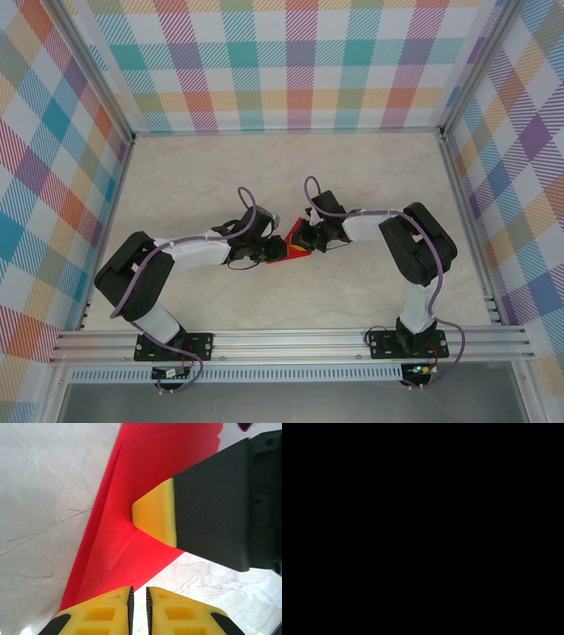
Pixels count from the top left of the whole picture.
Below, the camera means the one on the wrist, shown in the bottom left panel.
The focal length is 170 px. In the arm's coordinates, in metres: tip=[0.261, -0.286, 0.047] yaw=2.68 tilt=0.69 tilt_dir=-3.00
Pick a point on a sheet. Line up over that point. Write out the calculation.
Sheet: pixel (119, 542)
Spot straight below the gripper: (114, 578)
Error right in the image: about 0.002 m
Error up in the image: about 0.025 m
Image right, in the arm's axes = (cos(yaw), sin(yaw)) = (cos(2.68), sin(2.68)) = (-0.895, 0.445)
Image up, in the arm's axes = (-sin(yaw), cos(yaw)) = (-0.445, -0.895)
Move = error right * image right + error up * image up = 0.002 * (-0.895, 0.445) + 0.025 * (-0.445, -0.895) = (-0.013, -0.021) m
Goal = tip + move = (0.261, -0.286) + (-0.013, -0.021) = (0.248, -0.307) m
Length of the move = sqrt((-0.013)^2 + (-0.021)^2) = 0.025 m
Lined up before moving (within 0.02 m)? 0.025 >= 0.02, so no
